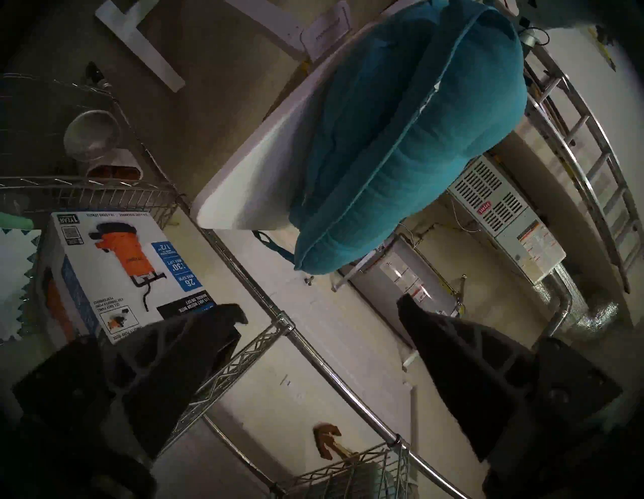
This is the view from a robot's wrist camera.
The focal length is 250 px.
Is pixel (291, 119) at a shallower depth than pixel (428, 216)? Yes.
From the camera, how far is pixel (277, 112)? Approximately 29 cm.
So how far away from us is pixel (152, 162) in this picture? Approximately 54 cm.
